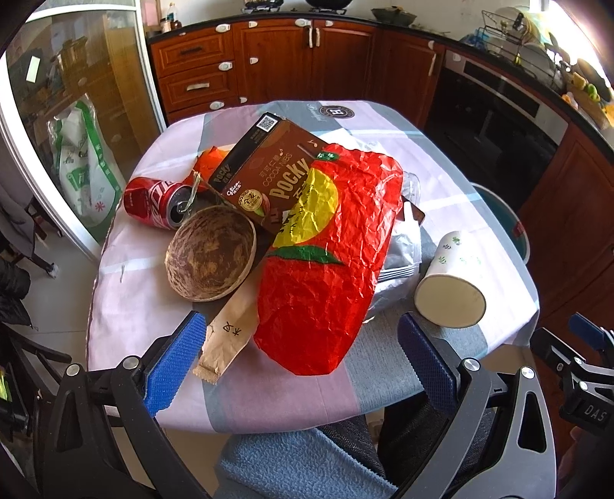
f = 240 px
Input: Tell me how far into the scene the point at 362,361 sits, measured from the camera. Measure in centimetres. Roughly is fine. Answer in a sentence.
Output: The point at 362,361 is at a depth of 19 centimetres.
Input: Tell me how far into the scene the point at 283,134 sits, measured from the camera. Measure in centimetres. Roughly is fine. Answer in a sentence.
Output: The point at 283,134 is at a depth of 22 centimetres.
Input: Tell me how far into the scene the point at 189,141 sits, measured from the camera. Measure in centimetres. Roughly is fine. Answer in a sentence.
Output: The point at 189,141 is at a depth of 39 centimetres.
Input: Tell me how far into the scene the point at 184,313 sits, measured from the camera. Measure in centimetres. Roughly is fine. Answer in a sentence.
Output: The point at 184,313 is at a depth of 21 centimetres.
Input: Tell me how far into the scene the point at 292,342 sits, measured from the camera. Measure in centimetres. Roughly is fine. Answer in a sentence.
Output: The point at 292,342 is at a depth of 15 centimetres.
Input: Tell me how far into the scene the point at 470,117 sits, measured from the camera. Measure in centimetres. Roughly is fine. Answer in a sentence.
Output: The point at 470,117 is at a depth of 63 centimetres.
